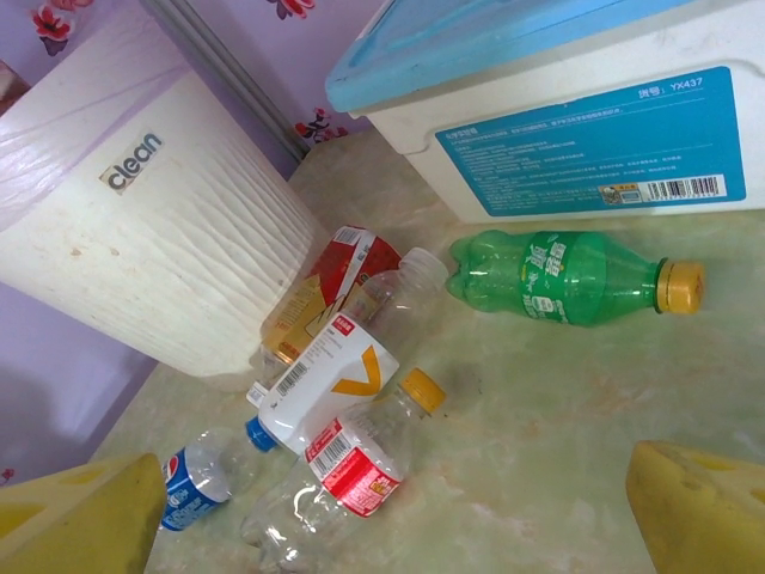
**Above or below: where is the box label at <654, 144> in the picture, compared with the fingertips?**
Above

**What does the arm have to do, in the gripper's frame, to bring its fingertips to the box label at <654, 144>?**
Right 15.9 cm, up 3.5 cm, forward 21.8 cm

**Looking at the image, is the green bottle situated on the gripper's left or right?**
Right

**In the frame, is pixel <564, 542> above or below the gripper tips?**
Below

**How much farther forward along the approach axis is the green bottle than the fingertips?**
~18.7 cm

